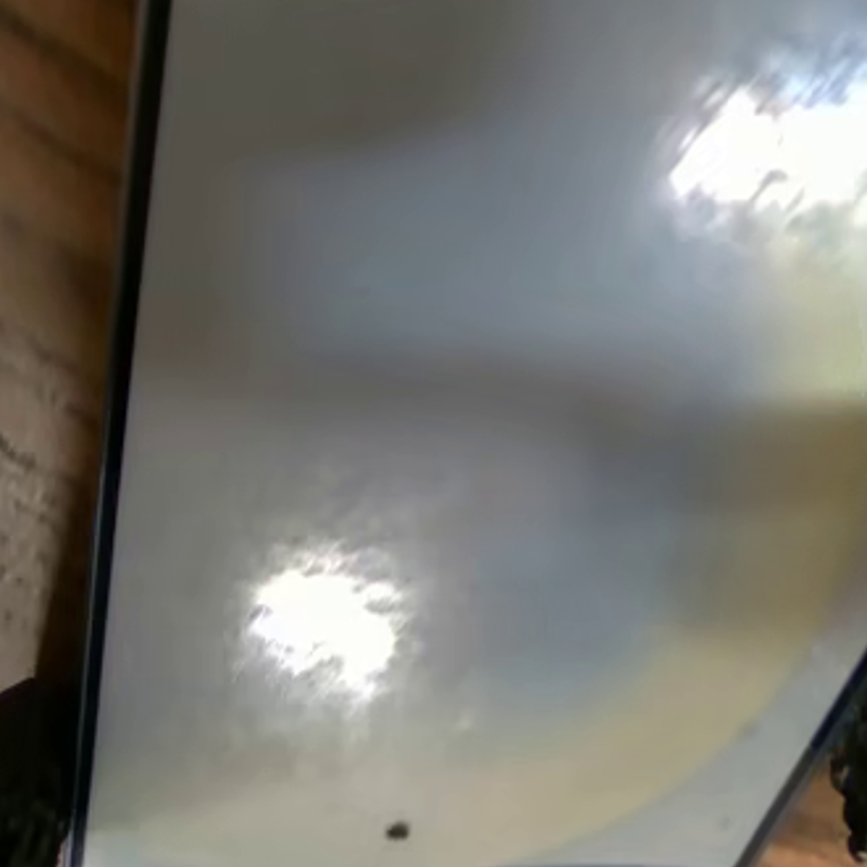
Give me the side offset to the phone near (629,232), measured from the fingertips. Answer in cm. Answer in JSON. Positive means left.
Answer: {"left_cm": -1.4}
